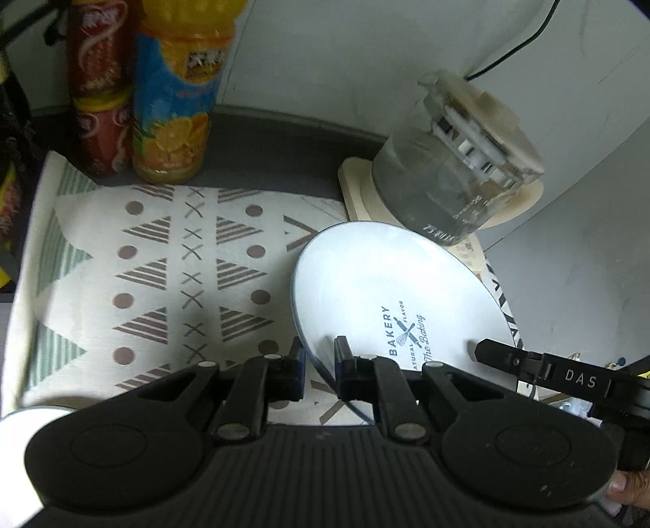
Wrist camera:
pale blue plate in view: True
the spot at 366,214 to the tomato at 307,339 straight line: Not in view
Distance (the red can at 98,81, the spot at 451,323): 34.8 centimeters
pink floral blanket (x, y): Pink floral blanket not visible
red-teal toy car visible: False
